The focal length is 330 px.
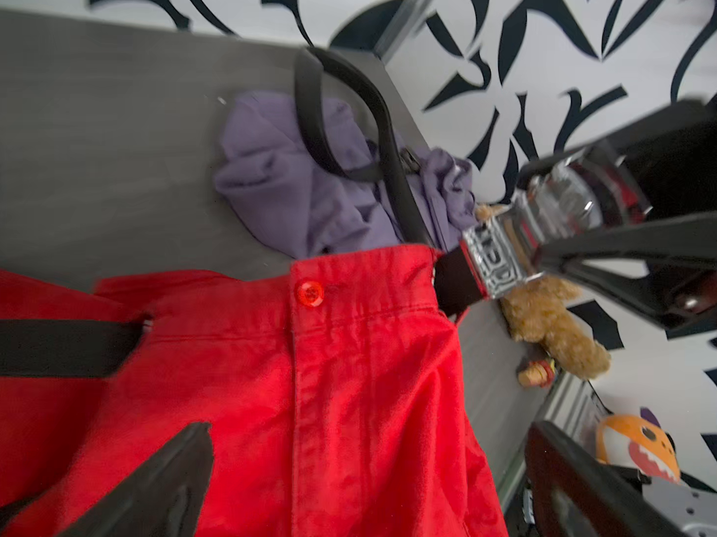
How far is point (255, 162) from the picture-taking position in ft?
1.147

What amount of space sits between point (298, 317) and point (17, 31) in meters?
0.425

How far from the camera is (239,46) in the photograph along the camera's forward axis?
49.1 cm

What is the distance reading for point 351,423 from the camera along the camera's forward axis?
0.171 m

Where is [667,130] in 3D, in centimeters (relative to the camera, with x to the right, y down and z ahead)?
(13.9, -5.9, 14.5)

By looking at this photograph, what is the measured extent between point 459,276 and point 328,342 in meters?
0.078

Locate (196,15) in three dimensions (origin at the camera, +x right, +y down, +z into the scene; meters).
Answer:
(-0.227, -0.334, 0.455)

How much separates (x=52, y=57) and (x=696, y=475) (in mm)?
1106

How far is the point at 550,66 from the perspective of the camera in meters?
0.547

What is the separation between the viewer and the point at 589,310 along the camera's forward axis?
63.0 centimetres

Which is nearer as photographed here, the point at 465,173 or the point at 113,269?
the point at 113,269

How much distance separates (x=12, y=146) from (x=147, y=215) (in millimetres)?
114

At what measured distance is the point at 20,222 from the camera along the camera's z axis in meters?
0.274

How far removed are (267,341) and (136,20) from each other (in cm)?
47.0

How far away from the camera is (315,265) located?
0.610ft

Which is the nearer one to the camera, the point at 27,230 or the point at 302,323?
the point at 302,323

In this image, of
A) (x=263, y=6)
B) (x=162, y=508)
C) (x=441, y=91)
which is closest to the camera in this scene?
(x=162, y=508)

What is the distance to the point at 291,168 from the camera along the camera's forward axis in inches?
14.17

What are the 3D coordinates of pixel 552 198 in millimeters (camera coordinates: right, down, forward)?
(86, -30, 145)

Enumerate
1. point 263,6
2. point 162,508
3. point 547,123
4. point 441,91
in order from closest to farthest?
1. point 162,508
2. point 263,6
3. point 547,123
4. point 441,91

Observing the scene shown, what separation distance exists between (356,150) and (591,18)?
410 millimetres

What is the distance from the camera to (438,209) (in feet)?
1.718

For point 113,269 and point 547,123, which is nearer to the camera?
point 113,269
